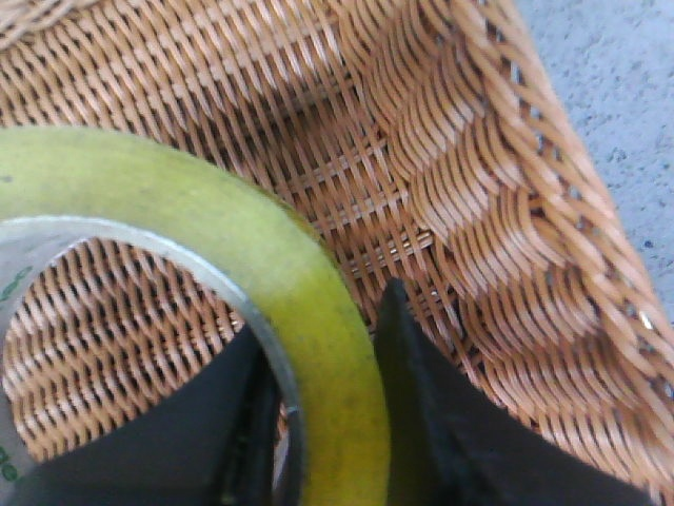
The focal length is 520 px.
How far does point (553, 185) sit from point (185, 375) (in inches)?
5.63

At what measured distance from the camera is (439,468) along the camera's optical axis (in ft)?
0.223

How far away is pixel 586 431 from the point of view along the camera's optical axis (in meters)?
0.151

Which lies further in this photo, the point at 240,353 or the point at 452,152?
the point at 452,152

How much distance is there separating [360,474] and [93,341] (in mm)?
146

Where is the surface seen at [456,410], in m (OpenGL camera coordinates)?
(0.018, -0.027, -0.077)

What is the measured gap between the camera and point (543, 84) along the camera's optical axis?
5.31 inches

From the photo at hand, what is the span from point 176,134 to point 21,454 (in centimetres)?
11.9

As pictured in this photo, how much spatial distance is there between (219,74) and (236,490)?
0.168 metres

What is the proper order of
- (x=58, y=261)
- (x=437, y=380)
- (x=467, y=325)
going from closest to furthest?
(x=437, y=380)
(x=467, y=325)
(x=58, y=261)

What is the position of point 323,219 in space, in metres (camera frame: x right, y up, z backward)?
(-0.005, 0.004, -0.194)

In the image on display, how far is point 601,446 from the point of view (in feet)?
0.482

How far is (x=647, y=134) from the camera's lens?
0.194 m

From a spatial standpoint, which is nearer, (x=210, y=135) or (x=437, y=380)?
(x=437, y=380)

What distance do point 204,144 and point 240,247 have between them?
128mm

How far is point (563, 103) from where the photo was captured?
0.650 ft

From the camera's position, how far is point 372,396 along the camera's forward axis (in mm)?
95

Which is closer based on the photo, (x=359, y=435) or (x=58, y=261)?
(x=359, y=435)

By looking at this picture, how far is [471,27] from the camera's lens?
137mm

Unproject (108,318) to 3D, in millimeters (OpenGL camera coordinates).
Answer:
(-88, -34, -201)

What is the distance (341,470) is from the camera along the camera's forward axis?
9.3 centimetres

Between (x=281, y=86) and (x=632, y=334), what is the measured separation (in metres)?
0.143

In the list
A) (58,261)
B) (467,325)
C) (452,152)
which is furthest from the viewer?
(58,261)
